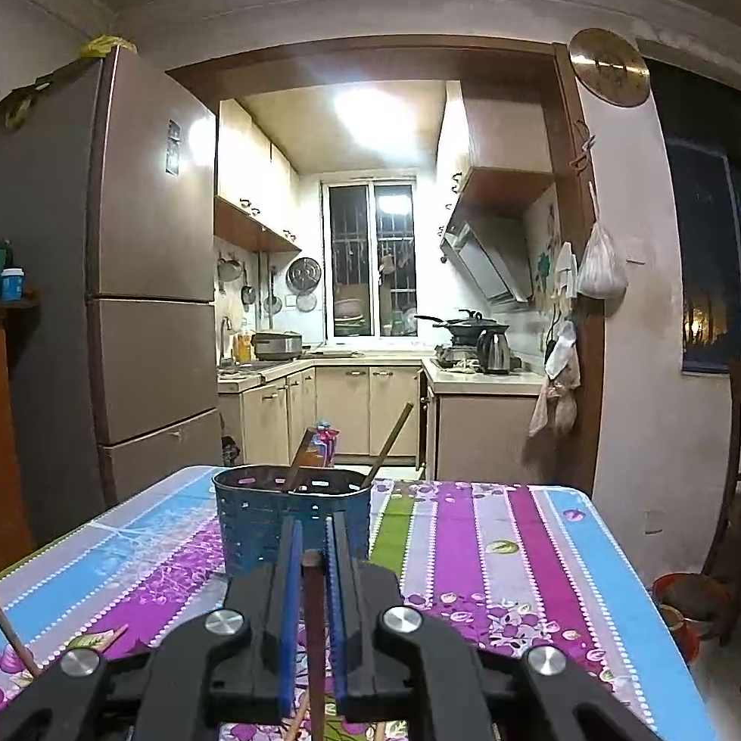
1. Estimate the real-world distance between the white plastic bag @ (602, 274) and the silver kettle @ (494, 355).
Somewhere around 33.2 inches.
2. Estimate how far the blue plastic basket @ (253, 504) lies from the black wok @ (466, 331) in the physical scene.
It's about 83.0 inches.
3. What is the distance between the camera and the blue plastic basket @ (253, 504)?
Around 16.5 inches.
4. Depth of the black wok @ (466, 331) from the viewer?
That's 89.7 inches.
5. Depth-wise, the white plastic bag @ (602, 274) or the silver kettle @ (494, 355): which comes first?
The white plastic bag is nearer the lens.
